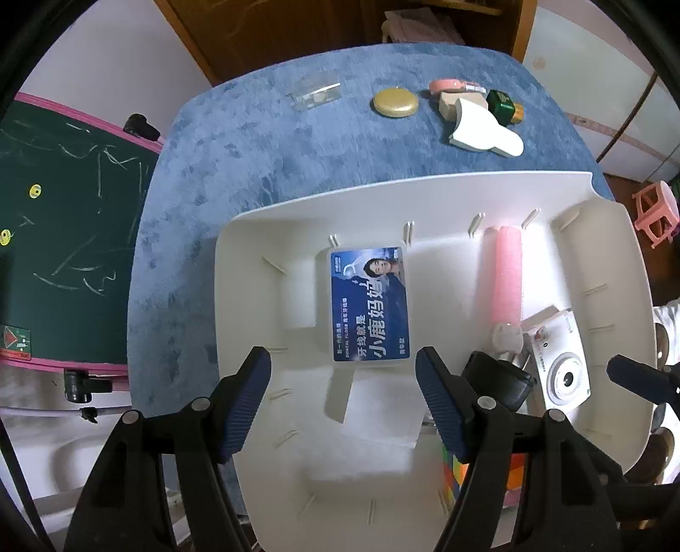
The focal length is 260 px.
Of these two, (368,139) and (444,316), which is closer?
(444,316)

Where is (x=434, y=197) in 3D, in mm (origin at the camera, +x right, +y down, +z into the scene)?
(57, -53, 148)

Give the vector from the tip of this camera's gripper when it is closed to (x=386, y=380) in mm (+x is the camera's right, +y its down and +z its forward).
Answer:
(29, 28, 29)

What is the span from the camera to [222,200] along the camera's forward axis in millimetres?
255

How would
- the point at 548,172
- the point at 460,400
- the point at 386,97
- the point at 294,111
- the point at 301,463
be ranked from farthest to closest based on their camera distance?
the point at 294,111
the point at 386,97
the point at 301,463
the point at 548,172
the point at 460,400

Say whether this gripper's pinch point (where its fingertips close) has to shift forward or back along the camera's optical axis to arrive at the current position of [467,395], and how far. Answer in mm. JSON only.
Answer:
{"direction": "back", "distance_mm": 55}

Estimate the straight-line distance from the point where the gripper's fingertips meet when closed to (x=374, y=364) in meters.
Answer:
0.045

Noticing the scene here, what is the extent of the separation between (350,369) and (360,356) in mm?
36

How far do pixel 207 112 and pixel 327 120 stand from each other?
22.2cm

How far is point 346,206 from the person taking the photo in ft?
0.494

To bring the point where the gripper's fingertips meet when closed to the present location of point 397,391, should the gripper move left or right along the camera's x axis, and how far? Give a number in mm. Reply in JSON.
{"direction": "right", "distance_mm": 36}

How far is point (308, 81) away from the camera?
286mm

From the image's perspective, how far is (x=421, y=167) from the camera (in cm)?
22.4

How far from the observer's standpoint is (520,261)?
17.2 centimetres

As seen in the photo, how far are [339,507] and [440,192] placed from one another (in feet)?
0.817

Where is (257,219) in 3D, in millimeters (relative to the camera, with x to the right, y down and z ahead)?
(-50, -39, 149)

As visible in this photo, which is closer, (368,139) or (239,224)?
(239,224)

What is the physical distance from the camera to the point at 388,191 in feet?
0.455

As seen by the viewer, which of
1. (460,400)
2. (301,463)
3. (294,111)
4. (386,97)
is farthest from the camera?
(294,111)

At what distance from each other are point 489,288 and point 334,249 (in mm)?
130

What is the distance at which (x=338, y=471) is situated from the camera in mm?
175

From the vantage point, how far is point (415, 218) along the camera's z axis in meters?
0.171

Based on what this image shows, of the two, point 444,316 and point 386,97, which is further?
point 386,97

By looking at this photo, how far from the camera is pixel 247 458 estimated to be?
0.121m

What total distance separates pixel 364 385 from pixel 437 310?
0.081 metres

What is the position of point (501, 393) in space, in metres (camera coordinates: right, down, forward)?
(0.114, 0.078, 0.148)

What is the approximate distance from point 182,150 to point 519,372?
46.8 centimetres
